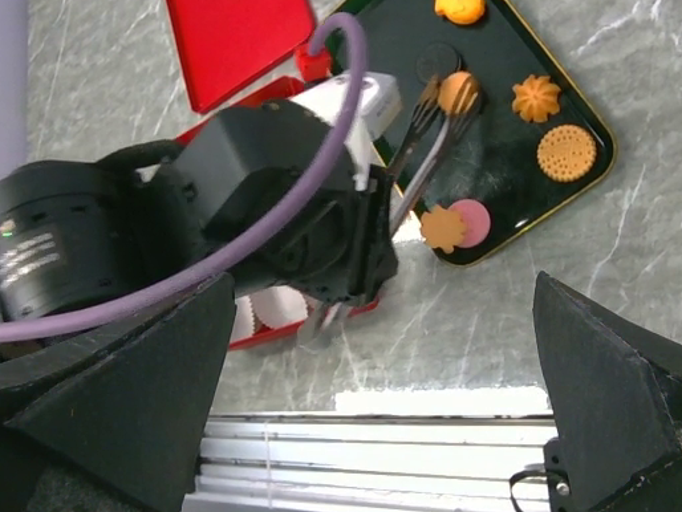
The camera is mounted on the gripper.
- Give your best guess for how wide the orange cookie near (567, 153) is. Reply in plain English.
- 4.8 centimeters wide.
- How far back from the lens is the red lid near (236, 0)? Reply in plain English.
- 65.5 centimeters, roughly.
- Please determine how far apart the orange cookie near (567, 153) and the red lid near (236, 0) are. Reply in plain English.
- My estimate is 46.6 centimeters.
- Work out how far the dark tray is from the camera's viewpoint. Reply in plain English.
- Its depth is about 48.0 centimeters.
